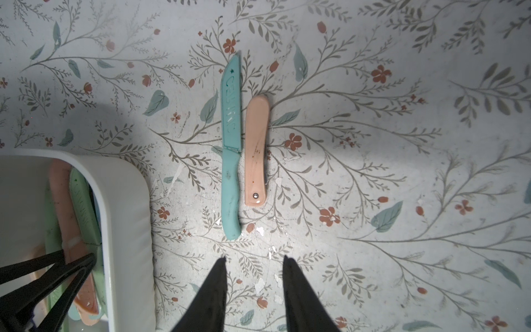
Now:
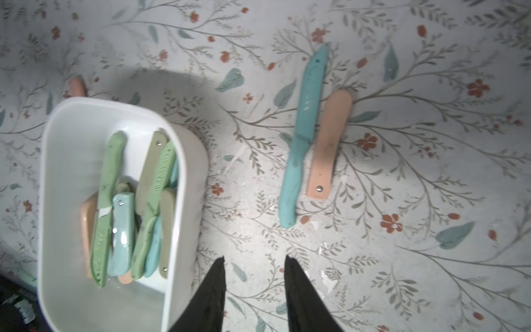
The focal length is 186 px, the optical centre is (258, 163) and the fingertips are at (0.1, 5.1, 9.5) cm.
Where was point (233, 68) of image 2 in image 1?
[157, 90]
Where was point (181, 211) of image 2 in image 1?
[109, 244]
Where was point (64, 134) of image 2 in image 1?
out of view
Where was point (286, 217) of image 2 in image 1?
[230, 229]
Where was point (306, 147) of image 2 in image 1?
[237, 157]
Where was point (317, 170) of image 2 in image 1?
[250, 177]
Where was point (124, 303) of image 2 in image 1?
out of view
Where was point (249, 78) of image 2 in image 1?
[173, 98]
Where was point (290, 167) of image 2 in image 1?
[225, 180]
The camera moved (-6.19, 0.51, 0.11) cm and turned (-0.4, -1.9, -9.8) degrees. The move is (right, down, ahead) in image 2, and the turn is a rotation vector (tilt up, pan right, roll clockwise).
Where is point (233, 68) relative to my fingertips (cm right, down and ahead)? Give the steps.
Match in image 1: (157, 90)
Lens distortion: small
Corrected for the turn = (157, 90) rotated by (0.4, 1.9, 9.8) degrees = (178, 74)
Shift in x = 178 − 233 = -55 px
Pixels from centre = 178 − 258 = -80 px
Depth = (focal length × move right − pixels from centre × move ahead) / shift = (186 × (-6.19) − (-80) × 0.11) / (-55) = (-1151.34 − (-8.8)) / (-55) = -1142.54 / (-55) = 20.8 cm
Right of the camera ≈ -2.7 cm
Down from the camera ≈ -9.8 cm
From the fingertips = (right, down, depth) − fingertips = (-2.7, -9.8, 20.8) − (0.1, 5.1, 9.5) = (-2.8, -14.9, 11.3) cm
Between the fingers? no
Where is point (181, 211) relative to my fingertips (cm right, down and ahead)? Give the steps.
Match in image 1: (109, 244)
Lens distortion: small
Corrected for the turn = (109, 244) rotated by (0.4, 1.9, 9.8) degrees = (108, 215)
Shift in x = 108 − 181 = -73 px
Pixels from centre = 108 − 258 = -150 px
Depth = (focal length × move right − pixels from centre × move ahead) / shift = (186 × (-6.19) − (-150) × 0.11) / (-73) = (-1151.34 − (-16.5)) / (-73) = -1134.84 / (-73) = 15.5 cm
Right of the camera ≈ -6.4 cm
Down from the camera ≈ 3.8 cm
From the fingertips = (right, down, depth) − fingertips = (-6.4, 3.8, 15.5) − (0.1, 5.1, 9.5) = (-6.5, -1.3, 6.0) cm
Between the fingers? no
